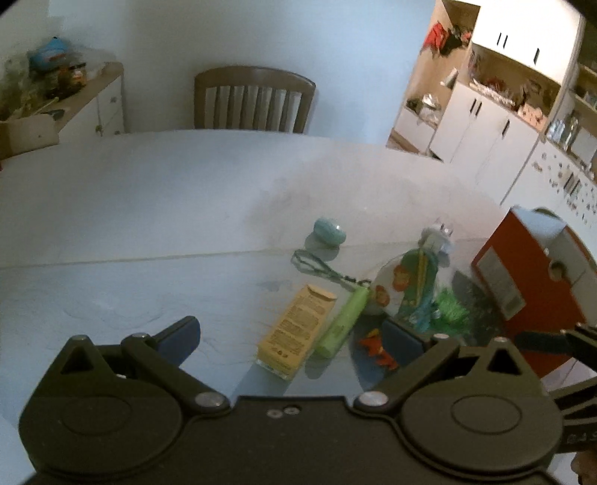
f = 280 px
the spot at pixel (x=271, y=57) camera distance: 0.896 m
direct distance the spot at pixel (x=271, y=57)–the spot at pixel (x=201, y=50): 0.279 m
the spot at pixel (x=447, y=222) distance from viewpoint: 0.416 m
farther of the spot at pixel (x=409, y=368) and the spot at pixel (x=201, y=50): the spot at pixel (x=201, y=50)
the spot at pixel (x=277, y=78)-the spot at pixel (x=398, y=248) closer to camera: the spot at pixel (x=398, y=248)
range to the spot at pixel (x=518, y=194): 1.569 m
